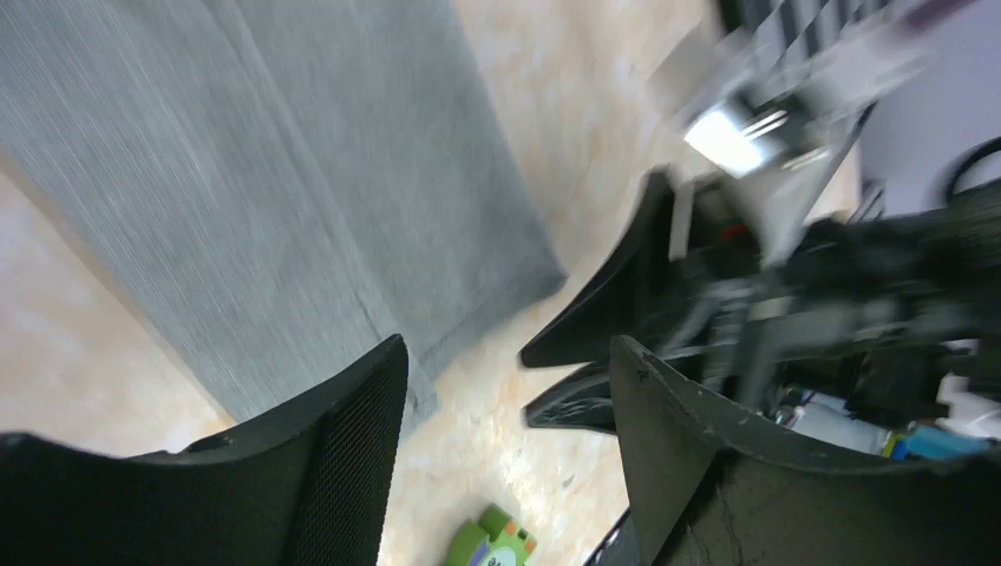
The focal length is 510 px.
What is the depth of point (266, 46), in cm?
19.5
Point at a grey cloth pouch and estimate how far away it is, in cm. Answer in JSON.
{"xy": [255, 138], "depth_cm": 19.7}
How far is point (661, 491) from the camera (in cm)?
9.8
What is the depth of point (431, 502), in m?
0.281
